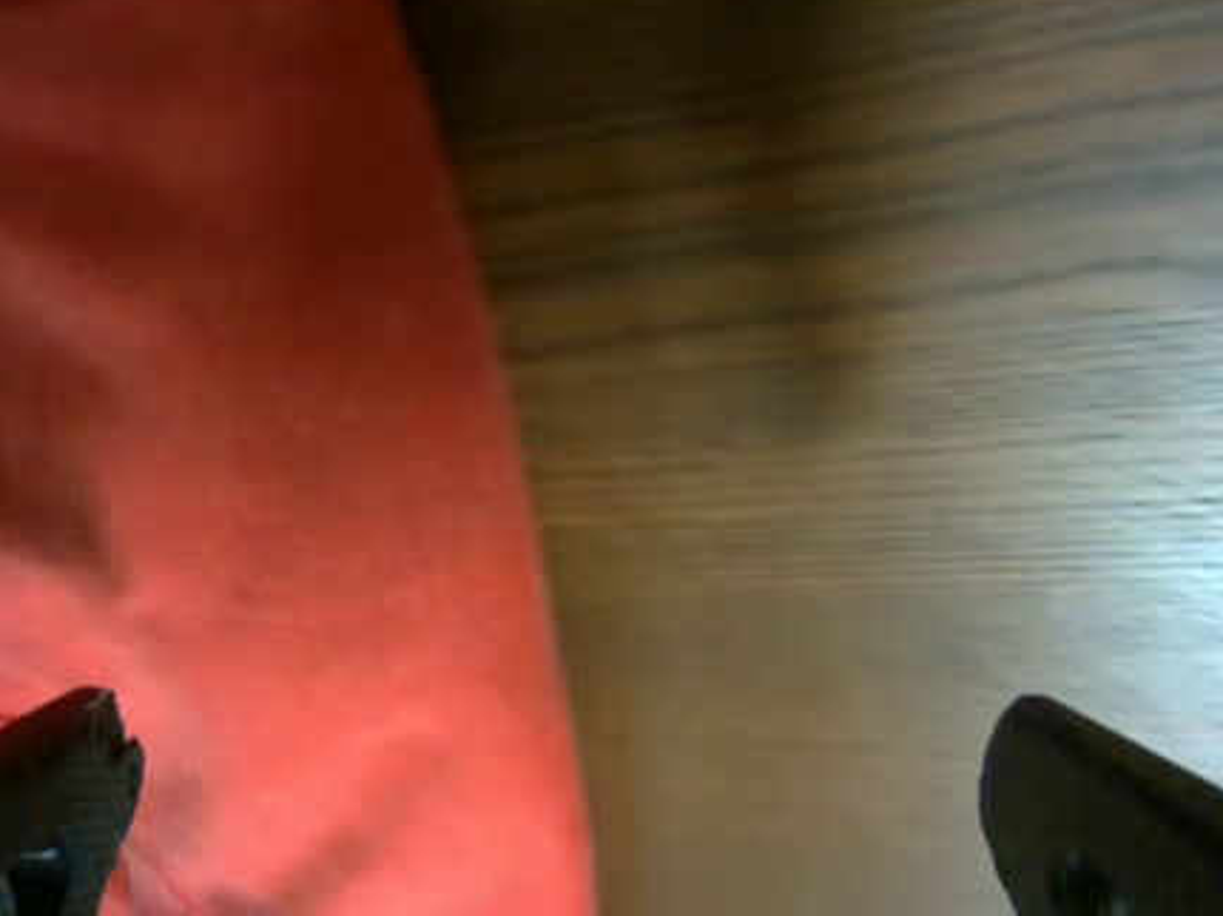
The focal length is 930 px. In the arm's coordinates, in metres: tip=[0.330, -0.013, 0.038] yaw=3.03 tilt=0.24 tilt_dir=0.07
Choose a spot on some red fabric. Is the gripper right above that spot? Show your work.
Red fabric: pixel (83, 445)
Where the gripper would land: (633, 501)
Gap right in the image ≈ -0.089 m
Gap up in the image ≈ 0.000 m
Image right, in the arm's axes = (cos(yaw), sin(yaw)) = (cos(3.03), sin(3.03)) = (-0.994, 0.111)
Image up, in the arm's axes = (-sin(yaw), cos(yaw)) = (-0.111, -0.994)
Move = gap right × image right + gap up × image up = -0.089 × (-0.994, 0.111) + 0.000 × (-0.111, -0.994) = (0.088, -0.010) m
Goal = tip + move = (0.330, -0.013) + (0.088, -0.010) = (0.418, -0.023) m
Length of the move = √(0.088² + (-0.010)²) = 0.089 m
Lined up (within 0.02 m)? 0.089 ≥ 0.02, so no
